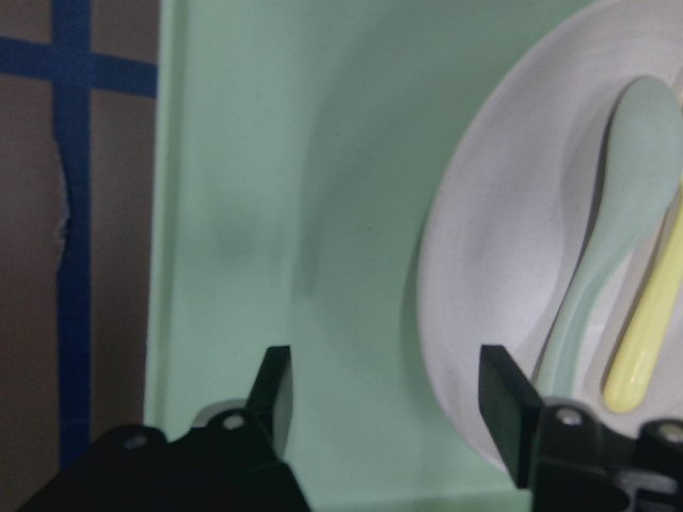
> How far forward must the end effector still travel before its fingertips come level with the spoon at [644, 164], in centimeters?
Around 4.9 centimeters forward.
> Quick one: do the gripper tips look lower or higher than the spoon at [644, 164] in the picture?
The gripper tips are lower in the picture.
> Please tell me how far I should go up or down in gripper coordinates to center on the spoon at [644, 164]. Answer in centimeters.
Move 6.5 centimeters up.
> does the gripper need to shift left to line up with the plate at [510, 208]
No
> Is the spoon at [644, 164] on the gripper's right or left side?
My answer: right.
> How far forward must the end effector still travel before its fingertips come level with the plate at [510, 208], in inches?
Estimated 2.1 inches.
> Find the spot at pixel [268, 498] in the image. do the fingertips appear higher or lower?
The fingertips are higher in the image.
